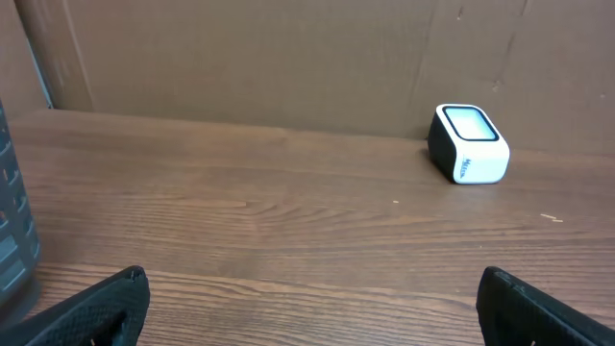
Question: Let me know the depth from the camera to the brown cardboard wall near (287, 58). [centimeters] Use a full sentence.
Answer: The depth of the brown cardboard wall near (287, 58) is 57.9 centimeters.

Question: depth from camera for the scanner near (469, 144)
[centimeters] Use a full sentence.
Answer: The z-distance from the camera to the scanner near (469, 144) is 46.5 centimeters.

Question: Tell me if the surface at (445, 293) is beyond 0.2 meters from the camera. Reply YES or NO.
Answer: YES

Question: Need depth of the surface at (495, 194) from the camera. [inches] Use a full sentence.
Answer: The surface at (495, 194) lies at roughly 18.3 inches from the camera.

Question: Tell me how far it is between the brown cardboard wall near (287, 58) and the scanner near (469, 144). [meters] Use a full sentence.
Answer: A string stretched from the brown cardboard wall near (287, 58) to the scanner near (469, 144) would measure 0.347 meters.

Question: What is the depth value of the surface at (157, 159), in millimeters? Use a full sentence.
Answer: The camera is separated from the surface at (157, 159) by 489 millimeters.

